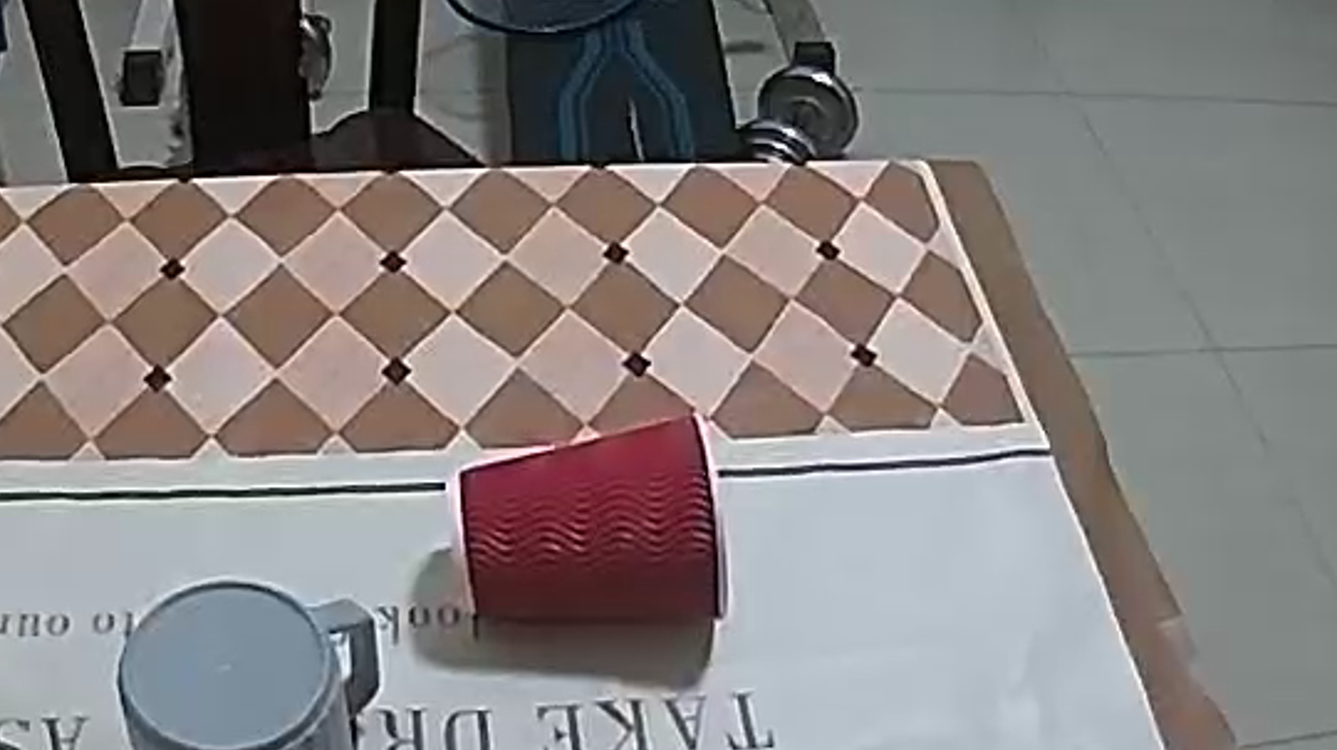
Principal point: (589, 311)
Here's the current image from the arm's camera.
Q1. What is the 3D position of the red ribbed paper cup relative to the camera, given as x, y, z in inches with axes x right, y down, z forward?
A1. (0.2, 2.9, 22.9)

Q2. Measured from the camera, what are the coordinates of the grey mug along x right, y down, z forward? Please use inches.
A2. (-4.2, 5.1, 18.4)

